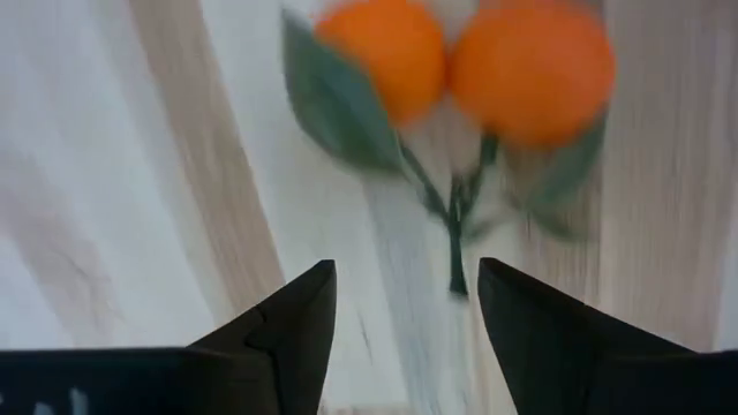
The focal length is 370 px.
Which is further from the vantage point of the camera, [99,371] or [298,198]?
[298,198]

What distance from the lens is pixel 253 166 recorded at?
0.151 metres

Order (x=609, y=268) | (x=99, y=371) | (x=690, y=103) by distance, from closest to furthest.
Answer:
(x=99, y=371) → (x=690, y=103) → (x=609, y=268)

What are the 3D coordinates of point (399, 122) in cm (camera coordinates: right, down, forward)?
(0.8, -2.5, 10.6)

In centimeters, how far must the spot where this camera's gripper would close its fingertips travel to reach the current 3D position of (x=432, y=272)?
5.1

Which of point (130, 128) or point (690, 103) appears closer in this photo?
point (690, 103)

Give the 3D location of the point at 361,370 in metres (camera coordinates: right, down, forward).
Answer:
(-0.005, 0.078, 0.181)

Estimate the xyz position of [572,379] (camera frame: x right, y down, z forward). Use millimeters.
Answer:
(35, 29, 64)

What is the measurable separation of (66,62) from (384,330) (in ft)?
0.564

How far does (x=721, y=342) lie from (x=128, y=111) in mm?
262

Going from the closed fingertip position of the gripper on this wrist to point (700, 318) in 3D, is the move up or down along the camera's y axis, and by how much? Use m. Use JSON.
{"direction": "down", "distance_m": 0.025}

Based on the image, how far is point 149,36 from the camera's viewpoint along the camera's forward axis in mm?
138

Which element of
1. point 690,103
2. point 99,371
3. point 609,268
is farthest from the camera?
point 609,268

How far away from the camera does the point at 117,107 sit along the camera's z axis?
150mm

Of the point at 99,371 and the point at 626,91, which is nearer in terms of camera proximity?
the point at 99,371

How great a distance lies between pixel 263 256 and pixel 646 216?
0.155 meters

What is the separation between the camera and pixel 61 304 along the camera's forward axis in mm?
191

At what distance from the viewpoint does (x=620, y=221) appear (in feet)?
0.462

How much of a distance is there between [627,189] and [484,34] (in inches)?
3.34

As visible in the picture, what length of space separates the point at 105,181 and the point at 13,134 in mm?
43

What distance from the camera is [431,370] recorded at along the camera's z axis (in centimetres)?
17.6

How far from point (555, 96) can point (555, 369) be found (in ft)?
0.214

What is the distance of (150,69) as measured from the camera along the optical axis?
14.3cm

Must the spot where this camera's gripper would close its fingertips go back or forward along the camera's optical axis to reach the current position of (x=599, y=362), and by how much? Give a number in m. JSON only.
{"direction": "back", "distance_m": 0.052}

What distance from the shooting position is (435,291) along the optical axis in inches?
6.33

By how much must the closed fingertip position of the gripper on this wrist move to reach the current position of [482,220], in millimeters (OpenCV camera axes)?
(33, -15, 37)

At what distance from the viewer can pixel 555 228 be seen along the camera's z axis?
144 mm
